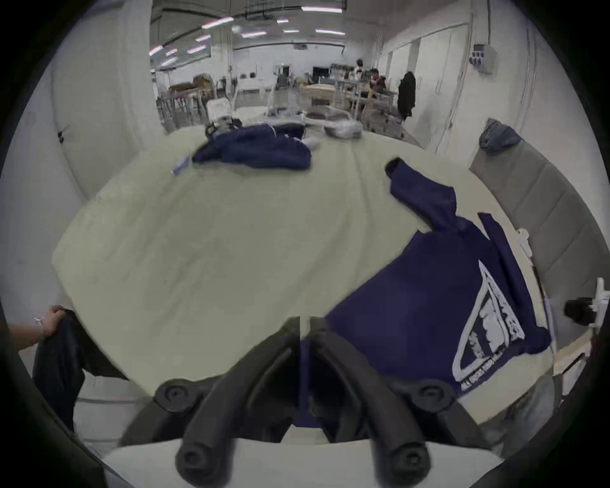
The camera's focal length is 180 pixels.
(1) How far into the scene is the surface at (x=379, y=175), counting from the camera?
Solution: 478 millimeters
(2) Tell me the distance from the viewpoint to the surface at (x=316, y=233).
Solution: 323 millimeters
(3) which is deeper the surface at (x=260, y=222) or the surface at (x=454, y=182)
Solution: The surface at (x=454, y=182)
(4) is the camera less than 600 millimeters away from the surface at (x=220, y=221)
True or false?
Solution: True
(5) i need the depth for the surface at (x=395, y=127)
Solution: 2608 millimeters
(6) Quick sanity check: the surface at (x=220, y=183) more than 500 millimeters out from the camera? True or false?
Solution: False
